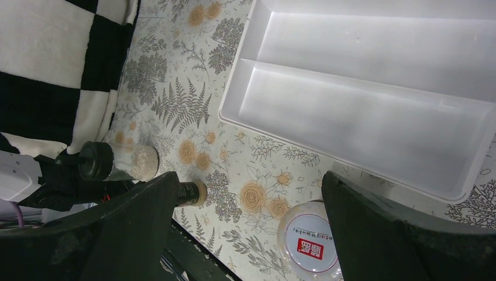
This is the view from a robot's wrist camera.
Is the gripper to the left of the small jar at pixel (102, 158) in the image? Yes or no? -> no
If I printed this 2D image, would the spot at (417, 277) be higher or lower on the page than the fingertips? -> lower
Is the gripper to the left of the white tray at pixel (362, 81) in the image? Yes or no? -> yes
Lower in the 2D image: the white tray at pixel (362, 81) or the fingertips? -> the fingertips
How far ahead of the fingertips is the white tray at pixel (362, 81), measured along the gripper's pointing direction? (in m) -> about 0.137 m
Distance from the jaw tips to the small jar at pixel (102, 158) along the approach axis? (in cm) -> about 14.6 cm
